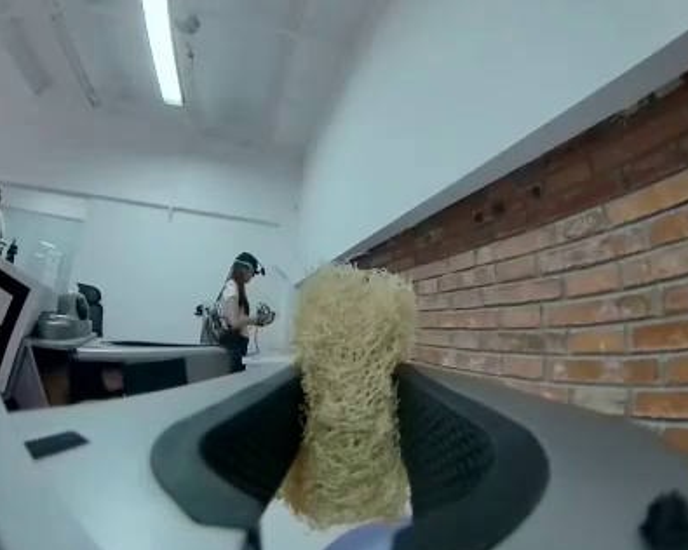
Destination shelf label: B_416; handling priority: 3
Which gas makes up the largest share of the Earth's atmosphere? Nitrogen makes up the largest share of the Earth's atmosphere.
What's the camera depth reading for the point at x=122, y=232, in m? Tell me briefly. Close to 2.35 m.
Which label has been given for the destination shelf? The destination shelf label is B_416.
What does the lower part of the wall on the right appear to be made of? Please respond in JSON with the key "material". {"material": "brick"}
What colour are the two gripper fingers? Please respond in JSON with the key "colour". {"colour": "black"}
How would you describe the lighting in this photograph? Bright indoor lighting
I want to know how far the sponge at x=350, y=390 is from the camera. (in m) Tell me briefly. Somewhere near 0.10 m.
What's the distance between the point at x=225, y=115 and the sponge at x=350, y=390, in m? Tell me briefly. Roughly 3.26 m in a straight line.
